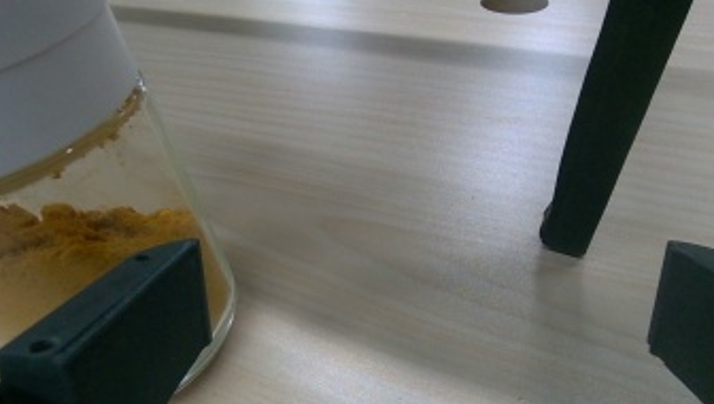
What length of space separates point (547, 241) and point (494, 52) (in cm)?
17.7

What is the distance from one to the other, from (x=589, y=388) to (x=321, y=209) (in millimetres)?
126

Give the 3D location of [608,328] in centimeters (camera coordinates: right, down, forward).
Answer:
(8.6, 4.3, 15.0)

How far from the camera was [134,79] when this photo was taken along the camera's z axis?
0.398 feet

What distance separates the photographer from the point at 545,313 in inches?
6.17

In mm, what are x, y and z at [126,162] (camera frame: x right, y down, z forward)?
(-56, -9, 116)

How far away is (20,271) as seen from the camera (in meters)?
0.108

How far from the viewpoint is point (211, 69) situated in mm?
332

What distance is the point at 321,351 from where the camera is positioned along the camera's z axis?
0.508ft

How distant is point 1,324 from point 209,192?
11.7 centimetres

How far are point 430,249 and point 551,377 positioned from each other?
0.066m

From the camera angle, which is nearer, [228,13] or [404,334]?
[404,334]

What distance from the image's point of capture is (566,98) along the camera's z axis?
260 mm

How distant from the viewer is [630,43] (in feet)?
0.414

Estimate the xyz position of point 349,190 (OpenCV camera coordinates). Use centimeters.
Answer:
(-0.3, -0.5, 21.7)

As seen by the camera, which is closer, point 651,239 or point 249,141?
point 651,239

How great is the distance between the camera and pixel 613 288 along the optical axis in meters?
0.162

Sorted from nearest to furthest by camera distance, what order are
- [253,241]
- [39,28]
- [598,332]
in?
[39,28] → [598,332] → [253,241]

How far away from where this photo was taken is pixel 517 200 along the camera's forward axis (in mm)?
201

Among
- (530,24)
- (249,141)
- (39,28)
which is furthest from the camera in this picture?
(530,24)

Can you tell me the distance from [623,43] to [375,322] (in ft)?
0.381

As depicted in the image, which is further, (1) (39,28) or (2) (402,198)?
(2) (402,198)

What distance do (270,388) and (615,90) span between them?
141 millimetres
